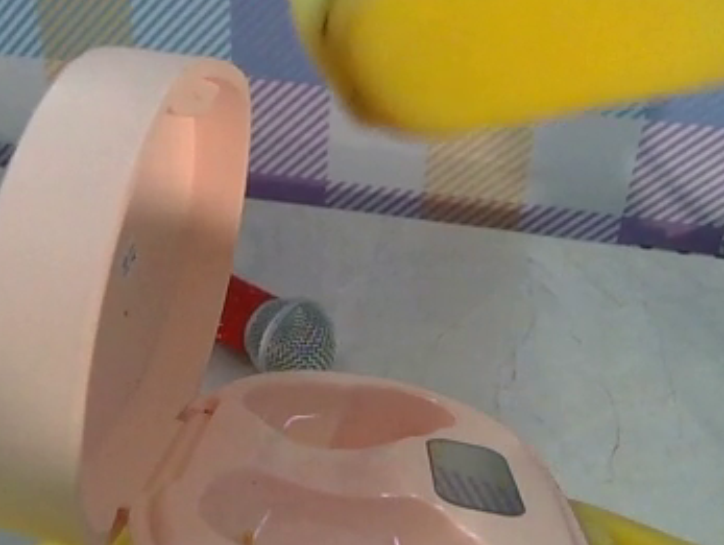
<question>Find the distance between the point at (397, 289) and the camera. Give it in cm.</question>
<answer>approx. 57.4 centimetres</answer>
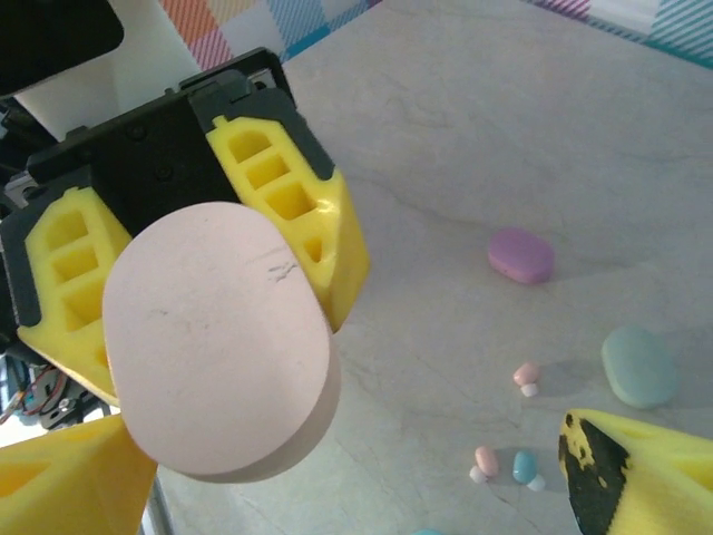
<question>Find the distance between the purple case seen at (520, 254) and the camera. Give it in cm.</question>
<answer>approx. 38.9 centimetres</answer>
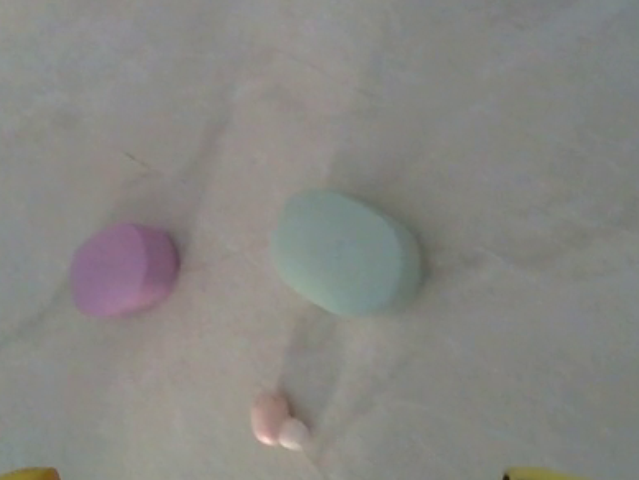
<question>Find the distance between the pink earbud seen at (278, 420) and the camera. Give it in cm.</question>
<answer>approx. 26.5 centimetres</answer>
